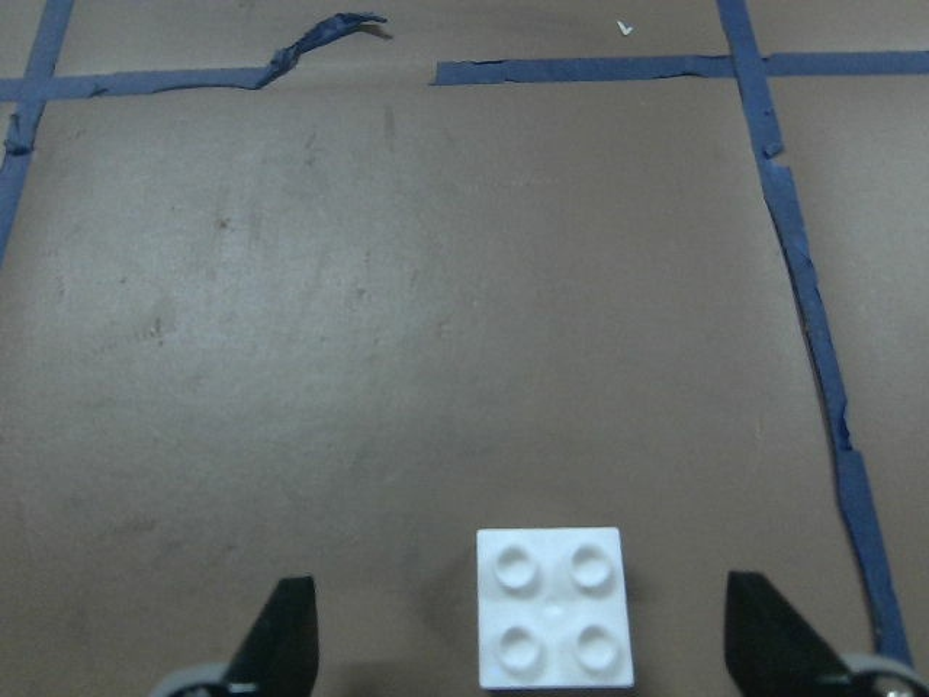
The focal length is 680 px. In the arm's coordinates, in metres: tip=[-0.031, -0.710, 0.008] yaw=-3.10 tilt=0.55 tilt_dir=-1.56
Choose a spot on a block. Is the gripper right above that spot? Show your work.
Block: at (553, 617)
Spot straight below the gripper: (517, 591)
Gap right in the picture ~ 0.007 m
Gap up in the picture ~ -0.007 m
Picture right, in the arm's axes = (cos(yaw), sin(yaw)) = (cos(-3.10), sin(-3.10)) = (-0.999, -0.042)
Picture up, in the arm's axes = (-sin(yaw), cos(yaw)) = (0.042, -0.999)
Move = gap right * picture right + gap up * picture up = 0.007 * (-0.999, -0.042) + (-0.007) * (0.042, -0.999) = (-0.007, 0.007) m
New position = tip + move = (-0.031, -0.710) + (-0.007, 0.007) = (-0.038, -0.703) m
Length of the move = sqrt((-0.007)**2 + 0.007**2) = 0.010 m
Lined up (within 0.02 m)? 0.010 < 0.02, so yes
